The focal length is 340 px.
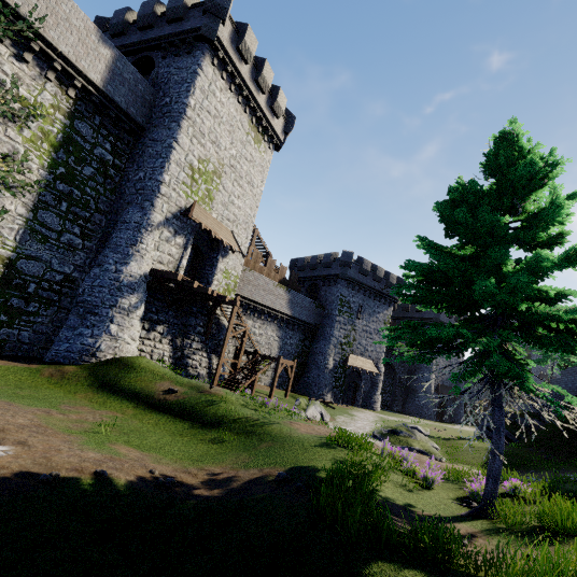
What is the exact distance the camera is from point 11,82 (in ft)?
48.2

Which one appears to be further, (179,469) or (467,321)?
(467,321)

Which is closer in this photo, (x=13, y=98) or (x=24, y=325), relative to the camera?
(x=13, y=98)

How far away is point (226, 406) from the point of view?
13.7 meters

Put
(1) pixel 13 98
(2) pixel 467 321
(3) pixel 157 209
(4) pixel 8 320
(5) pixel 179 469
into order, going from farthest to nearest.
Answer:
(3) pixel 157 209 > (4) pixel 8 320 > (1) pixel 13 98 > (2) pixel 467 321 > (5) pixel 179 469

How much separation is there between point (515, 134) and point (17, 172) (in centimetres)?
1918

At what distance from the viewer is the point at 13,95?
583 inches

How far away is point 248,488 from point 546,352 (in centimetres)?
779

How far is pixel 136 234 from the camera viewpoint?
18.3m

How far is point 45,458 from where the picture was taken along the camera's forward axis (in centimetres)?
688

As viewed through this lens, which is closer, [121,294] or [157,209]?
[121,294]

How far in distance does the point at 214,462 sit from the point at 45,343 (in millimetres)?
13235

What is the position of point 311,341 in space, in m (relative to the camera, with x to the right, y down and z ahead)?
(2.69, 6.19, 39.66)

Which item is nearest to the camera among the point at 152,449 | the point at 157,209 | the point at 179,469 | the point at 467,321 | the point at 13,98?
the point at 179,469

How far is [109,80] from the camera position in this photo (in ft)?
60.1

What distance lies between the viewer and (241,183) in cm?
2568

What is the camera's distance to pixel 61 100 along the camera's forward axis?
1687 centimetres

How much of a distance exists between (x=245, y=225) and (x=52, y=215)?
12.9 m

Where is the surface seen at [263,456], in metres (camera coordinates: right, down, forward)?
(-0.71, 4.72, 9.56)

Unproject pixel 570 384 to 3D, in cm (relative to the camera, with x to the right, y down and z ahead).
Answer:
(2222, 762, 2669)

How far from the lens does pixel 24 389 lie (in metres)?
12.9

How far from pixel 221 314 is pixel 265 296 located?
25.5 feet

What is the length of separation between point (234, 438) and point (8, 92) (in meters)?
16.7
